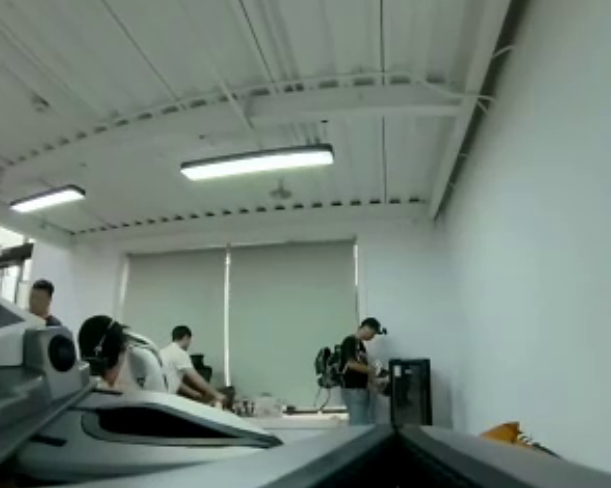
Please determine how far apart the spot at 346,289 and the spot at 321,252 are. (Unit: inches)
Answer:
Close to 21.3 inches.
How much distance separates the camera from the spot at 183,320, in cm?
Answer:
Approximately 403.3 centimeters.
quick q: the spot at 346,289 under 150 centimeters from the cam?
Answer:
nope
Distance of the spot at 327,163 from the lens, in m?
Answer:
The spot at 327,163 sits about 2.200 meters away.
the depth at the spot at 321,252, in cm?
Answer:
About 377.0 centimeters from the camera.
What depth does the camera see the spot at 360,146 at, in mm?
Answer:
Somewhere near 2592 millimeters.
